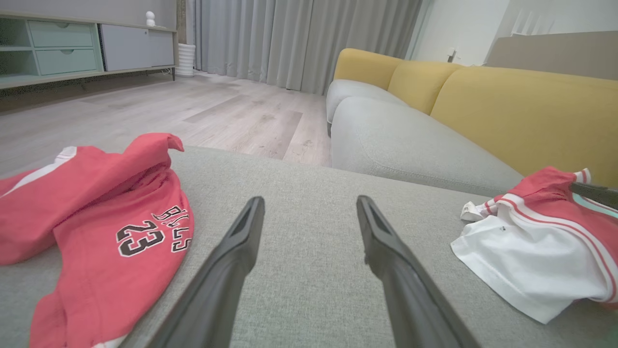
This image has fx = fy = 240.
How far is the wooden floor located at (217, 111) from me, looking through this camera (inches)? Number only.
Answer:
73.0
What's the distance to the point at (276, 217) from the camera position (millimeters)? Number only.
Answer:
266
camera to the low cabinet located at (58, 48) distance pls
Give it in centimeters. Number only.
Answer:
131.0
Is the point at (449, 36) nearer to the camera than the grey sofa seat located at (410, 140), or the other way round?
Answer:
grey sofa seat located at (410, 140)
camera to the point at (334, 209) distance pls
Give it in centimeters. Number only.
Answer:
30.0
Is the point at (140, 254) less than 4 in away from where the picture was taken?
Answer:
No
